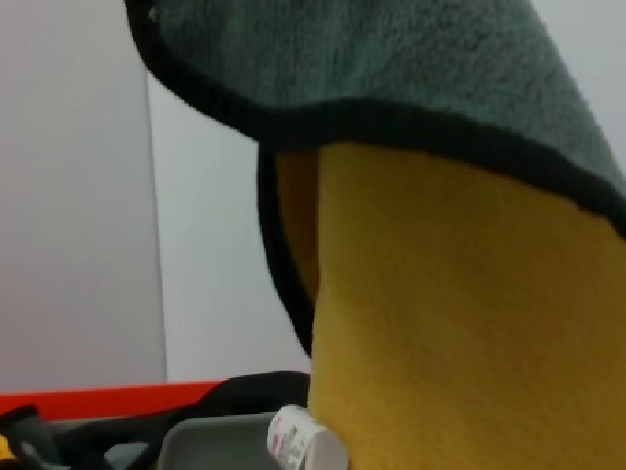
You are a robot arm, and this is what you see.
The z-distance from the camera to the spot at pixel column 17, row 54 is 75.9 cm.
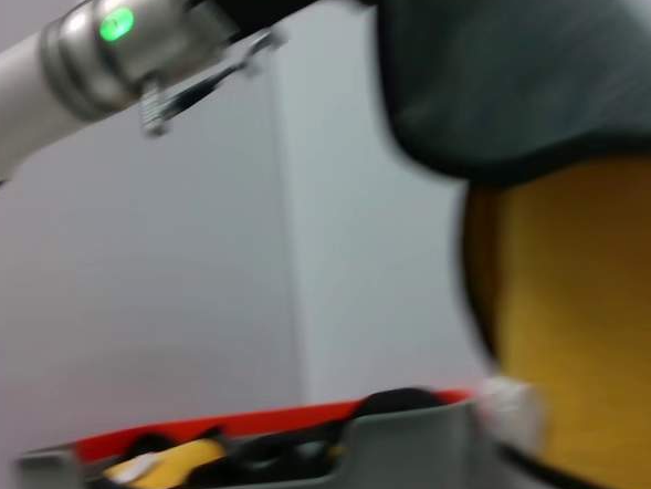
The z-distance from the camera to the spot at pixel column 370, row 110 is 77.3 cm.
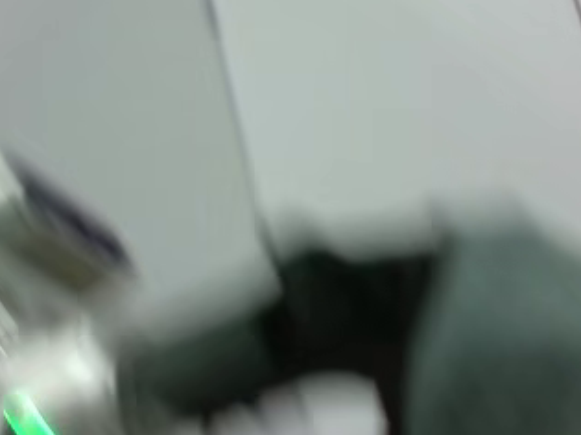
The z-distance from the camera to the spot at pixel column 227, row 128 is 93.7 cm.
